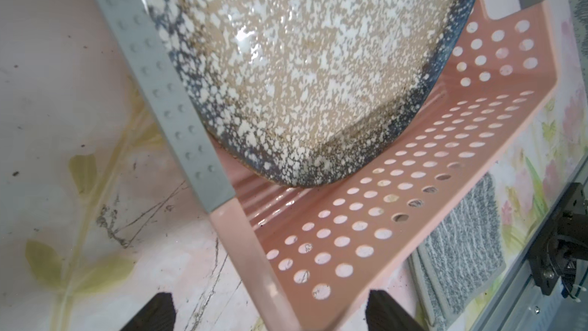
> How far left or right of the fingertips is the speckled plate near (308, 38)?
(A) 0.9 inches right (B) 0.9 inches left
A
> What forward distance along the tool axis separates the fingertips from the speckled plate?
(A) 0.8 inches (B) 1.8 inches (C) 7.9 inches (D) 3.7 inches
D
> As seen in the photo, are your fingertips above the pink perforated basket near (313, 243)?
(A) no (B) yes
A
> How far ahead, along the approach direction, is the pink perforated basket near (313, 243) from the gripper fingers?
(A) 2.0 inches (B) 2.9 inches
A
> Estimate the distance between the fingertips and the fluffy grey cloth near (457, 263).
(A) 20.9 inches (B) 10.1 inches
B
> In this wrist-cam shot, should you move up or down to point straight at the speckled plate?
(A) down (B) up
B
